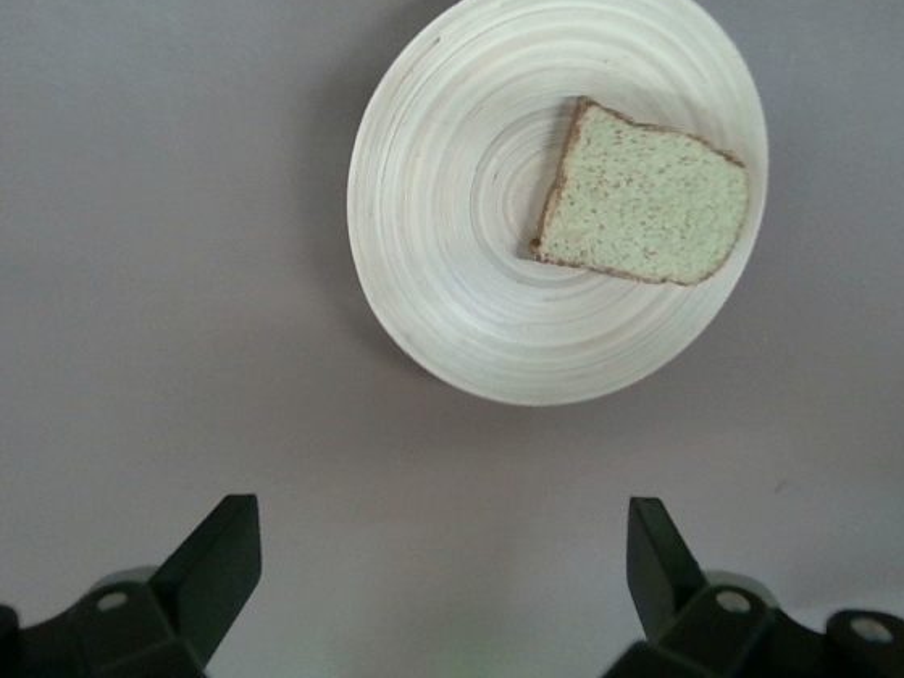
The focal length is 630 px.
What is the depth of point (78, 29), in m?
0.36
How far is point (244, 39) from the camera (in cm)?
38.8
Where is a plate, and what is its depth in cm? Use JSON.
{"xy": [465, 120], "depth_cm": 41.9}
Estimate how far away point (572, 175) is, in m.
0.44
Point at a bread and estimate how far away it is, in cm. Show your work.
Location: (644, 202)
Opposite edges: (558, 177), (736, 235)
Size in the image = √((736 − 558)² + (235 − 177)²) = 187 px
True size ≈ 14.1 cm
Depth = focal length × true size / size in the image = 630 × 14.1 / 187 = 47.5 cm
